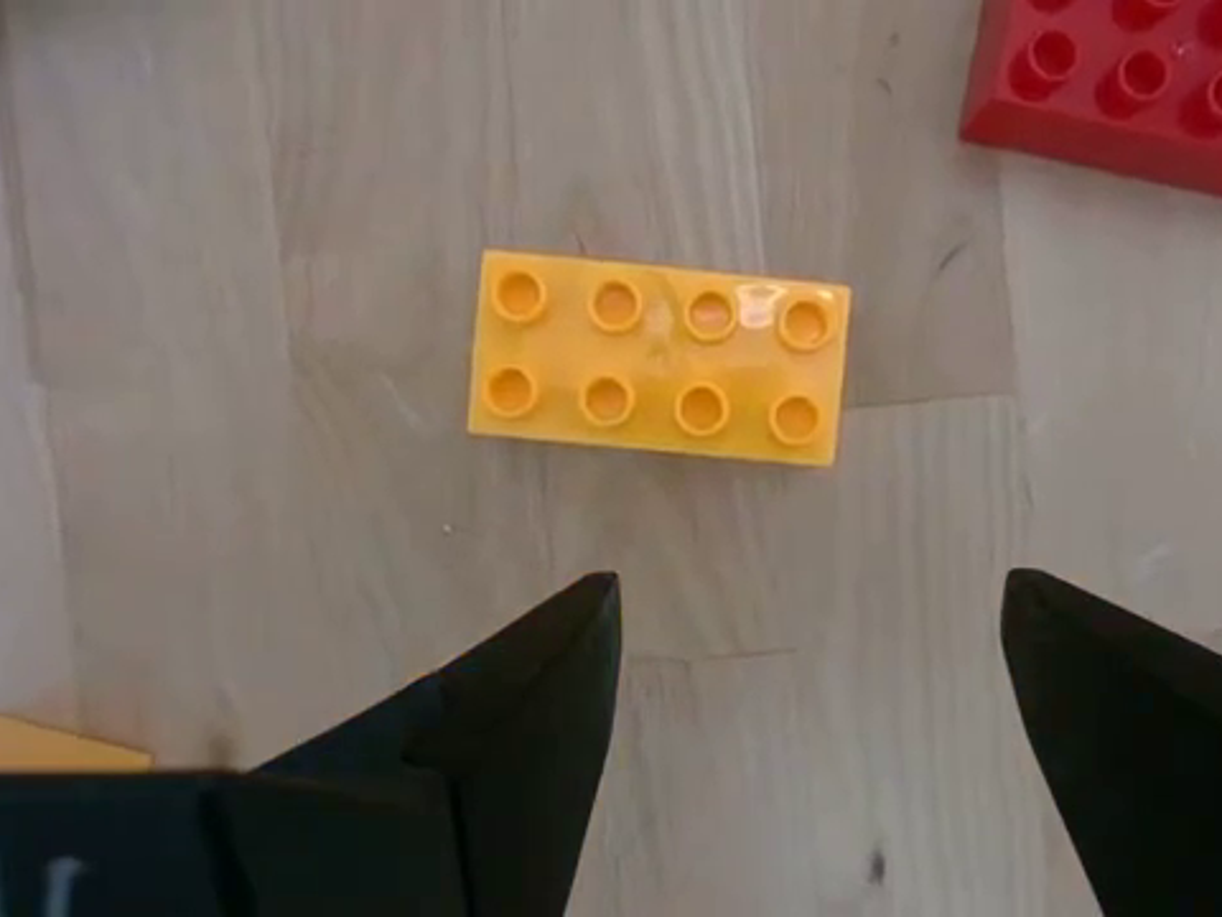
Prompt: In the camera's view, which way would the red brick @ (1174, 92) need to slide to line up with the yellow eight-stud brick @ (663, 355): left or right?
Response: left

Prompt: Viewing this image upside down (turned, not mirrored), which side of the yellow eight-stud brick @ (663, 355) is the red brick @ (1174, 92) on, left or right?
Response: left

